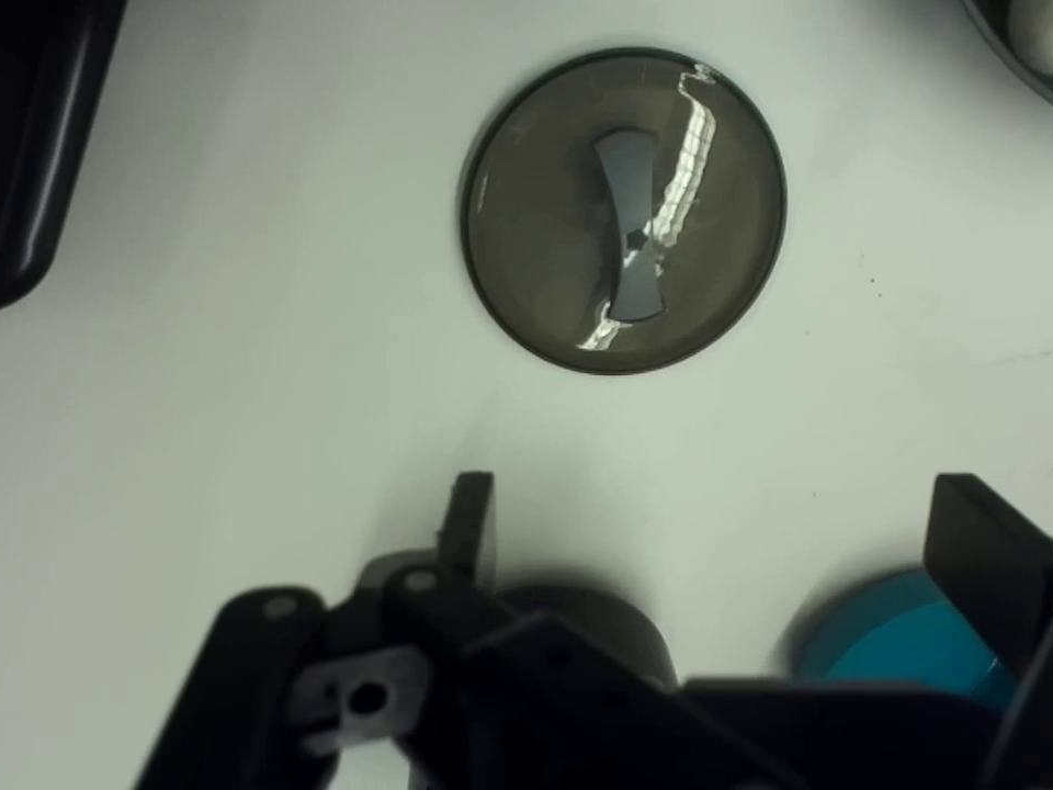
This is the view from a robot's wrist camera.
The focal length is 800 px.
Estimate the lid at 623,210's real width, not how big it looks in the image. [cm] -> Roughly 11.3 cm.
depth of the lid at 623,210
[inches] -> It's about 10.6 in away.
